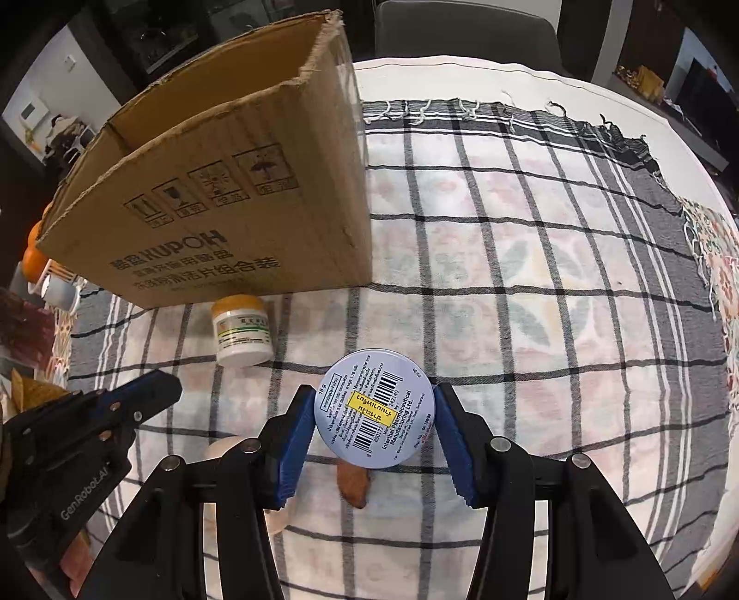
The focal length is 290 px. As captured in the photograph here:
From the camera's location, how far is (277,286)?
18.9 centimetres

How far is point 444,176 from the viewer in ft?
0.731

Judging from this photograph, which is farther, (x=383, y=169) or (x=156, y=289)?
(x=383, y=169)

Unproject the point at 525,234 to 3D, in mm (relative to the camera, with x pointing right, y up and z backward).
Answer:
(121, 67, -197)

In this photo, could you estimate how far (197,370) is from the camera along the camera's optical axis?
19.7cm

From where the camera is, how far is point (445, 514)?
0.480 ft

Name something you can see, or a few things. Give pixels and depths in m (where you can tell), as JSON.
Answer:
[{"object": "round pale-blue tin", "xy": [374, 411], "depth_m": 0.107}, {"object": "grey cup", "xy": [60, 291]}]

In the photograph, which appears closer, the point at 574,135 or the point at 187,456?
the point at 187,456

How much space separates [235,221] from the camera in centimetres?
11.2

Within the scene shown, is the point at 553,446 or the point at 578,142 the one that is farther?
the point at 578,142

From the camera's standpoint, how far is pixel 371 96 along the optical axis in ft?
0.921

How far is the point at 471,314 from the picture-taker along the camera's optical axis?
184mm

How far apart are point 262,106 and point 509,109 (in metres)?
0.338

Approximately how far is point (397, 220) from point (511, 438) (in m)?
0.177

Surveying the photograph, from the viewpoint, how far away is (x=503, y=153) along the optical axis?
8.92 inches

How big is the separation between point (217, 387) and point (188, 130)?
18.2cm

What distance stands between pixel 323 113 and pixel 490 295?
0.513 feet

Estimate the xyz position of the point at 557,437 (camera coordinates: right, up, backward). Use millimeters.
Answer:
(124, -81, -150)
